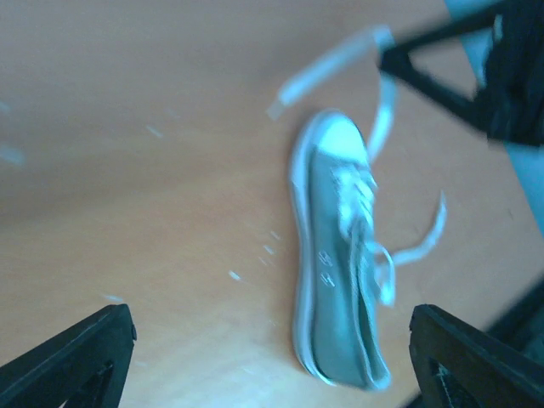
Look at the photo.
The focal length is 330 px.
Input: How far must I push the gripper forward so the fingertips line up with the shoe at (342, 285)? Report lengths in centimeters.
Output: About 14.7 cm along the axis.
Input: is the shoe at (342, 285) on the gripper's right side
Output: Yes.
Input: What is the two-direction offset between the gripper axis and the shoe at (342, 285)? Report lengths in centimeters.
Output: You'd move 5.9 cm right and 10.1 cm down.
